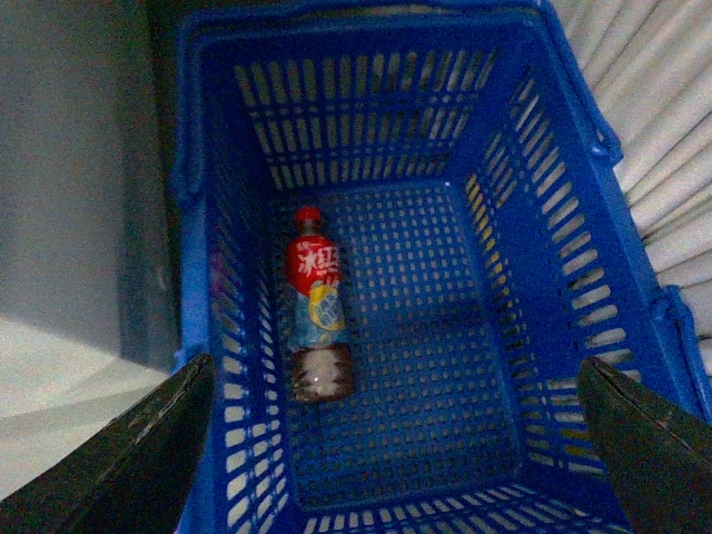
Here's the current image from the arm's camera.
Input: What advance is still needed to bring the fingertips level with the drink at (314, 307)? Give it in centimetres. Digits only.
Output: 32.1
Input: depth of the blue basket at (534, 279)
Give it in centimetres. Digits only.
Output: 44.8
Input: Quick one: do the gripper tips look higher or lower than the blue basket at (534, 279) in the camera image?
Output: lower
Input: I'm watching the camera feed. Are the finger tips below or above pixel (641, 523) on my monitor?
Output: above
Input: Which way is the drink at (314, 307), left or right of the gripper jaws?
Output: left
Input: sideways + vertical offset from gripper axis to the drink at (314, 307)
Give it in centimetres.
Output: left by 5.5, down by 20.4
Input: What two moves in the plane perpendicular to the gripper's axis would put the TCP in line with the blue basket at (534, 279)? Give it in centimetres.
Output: right by 17.1, down by 16.1
